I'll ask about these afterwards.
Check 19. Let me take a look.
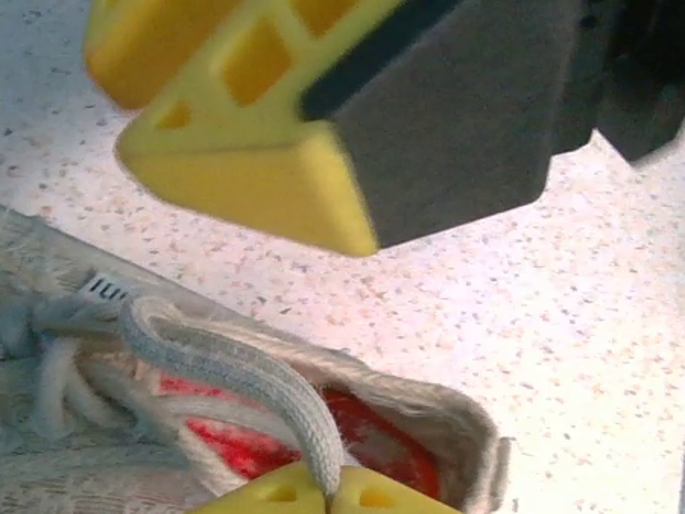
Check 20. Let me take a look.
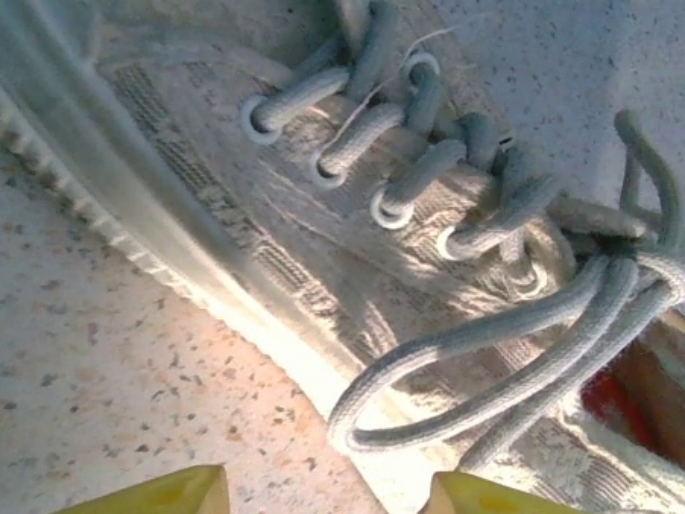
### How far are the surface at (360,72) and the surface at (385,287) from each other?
4.3 centimetres

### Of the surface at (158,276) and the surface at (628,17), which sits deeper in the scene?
the surface at (628,17)

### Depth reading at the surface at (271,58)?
12.0 centimetres

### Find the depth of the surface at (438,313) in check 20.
12.2 centimetres

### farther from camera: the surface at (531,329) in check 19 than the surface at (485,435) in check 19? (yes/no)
yes

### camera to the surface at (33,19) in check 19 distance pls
22.0 centimetres

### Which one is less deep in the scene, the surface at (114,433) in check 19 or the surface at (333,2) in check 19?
the surface at (333,2) in check 19

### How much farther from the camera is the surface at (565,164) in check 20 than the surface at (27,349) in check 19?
12.2 centimetres

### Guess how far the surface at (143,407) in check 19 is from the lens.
11.3 centimetres

